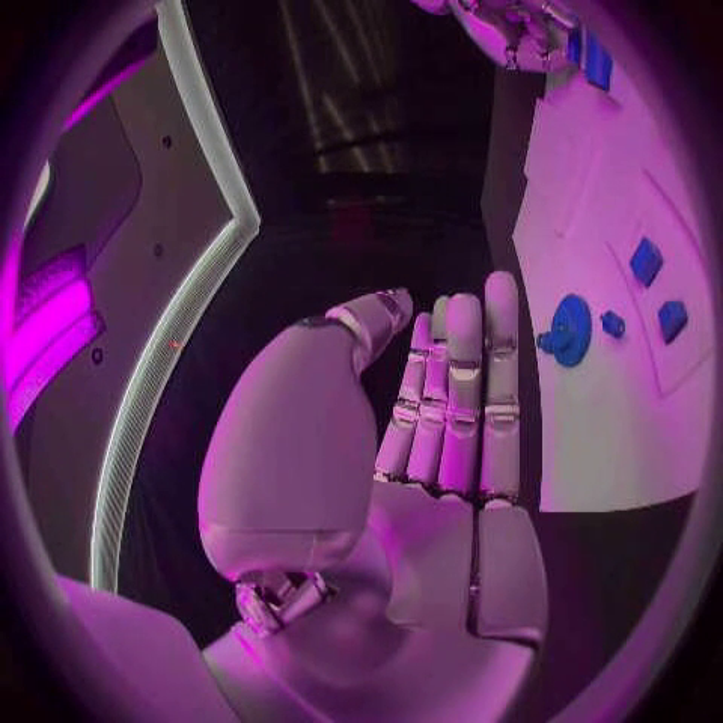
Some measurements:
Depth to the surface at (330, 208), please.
1.313 meters.
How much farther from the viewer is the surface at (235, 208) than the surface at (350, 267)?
0.273 meters.
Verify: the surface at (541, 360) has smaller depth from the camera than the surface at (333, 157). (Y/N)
Y.
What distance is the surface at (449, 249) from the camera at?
0.927 meters.
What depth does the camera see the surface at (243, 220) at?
1.322 meters.
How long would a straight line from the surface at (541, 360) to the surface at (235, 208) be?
1.921 meters.
